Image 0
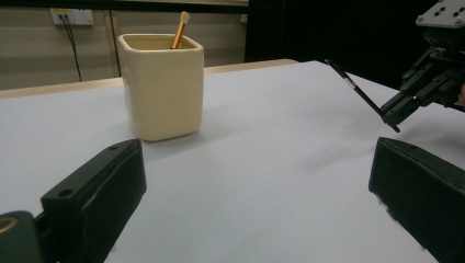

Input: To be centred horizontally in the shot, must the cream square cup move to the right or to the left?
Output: Right
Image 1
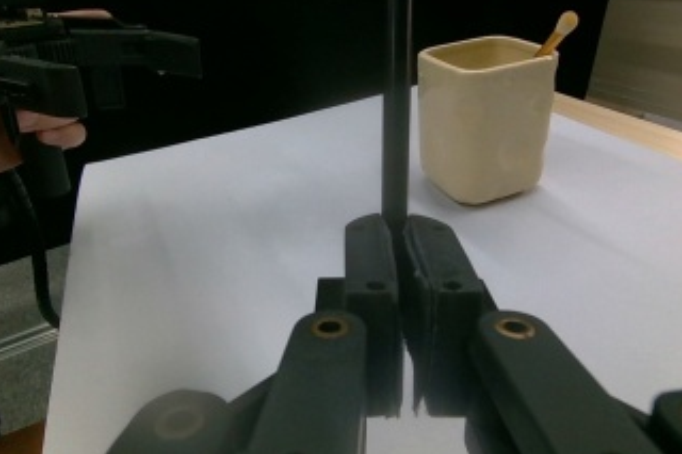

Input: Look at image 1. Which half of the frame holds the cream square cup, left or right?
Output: Right
